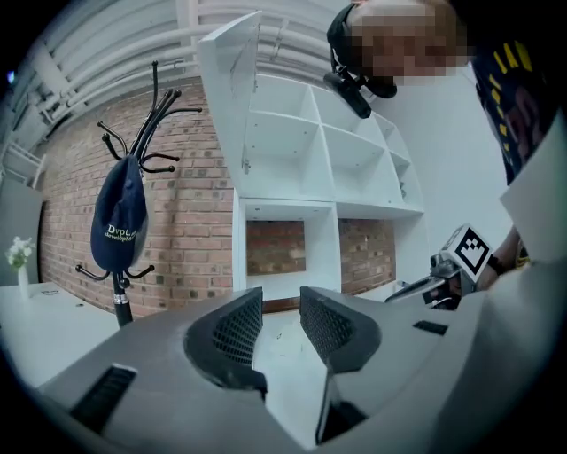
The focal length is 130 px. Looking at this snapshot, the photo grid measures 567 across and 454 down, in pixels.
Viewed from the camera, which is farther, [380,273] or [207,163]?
[380,273]

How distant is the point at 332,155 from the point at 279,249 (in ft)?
1.85

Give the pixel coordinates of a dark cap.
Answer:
(124, 222)

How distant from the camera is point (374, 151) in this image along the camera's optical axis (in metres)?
0.57

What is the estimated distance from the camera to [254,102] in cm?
56.7

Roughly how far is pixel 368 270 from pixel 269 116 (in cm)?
100.9

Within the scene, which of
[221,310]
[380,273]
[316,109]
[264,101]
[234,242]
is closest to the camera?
[221,310]

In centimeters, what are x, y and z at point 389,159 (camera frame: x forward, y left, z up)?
(54.3, -54.5, 33.4)

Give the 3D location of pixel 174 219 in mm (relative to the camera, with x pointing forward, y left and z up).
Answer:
(537, 524, 22)

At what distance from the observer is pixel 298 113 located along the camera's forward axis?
2.131 ft

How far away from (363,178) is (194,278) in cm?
105.8

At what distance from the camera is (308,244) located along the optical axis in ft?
1.84

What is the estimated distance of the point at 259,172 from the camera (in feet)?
2.00

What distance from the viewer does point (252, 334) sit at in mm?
92

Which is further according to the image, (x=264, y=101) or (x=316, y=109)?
(x=264, y=101)

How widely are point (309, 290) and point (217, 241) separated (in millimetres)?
576

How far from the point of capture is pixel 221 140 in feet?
0.46

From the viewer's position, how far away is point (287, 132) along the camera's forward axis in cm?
48.9
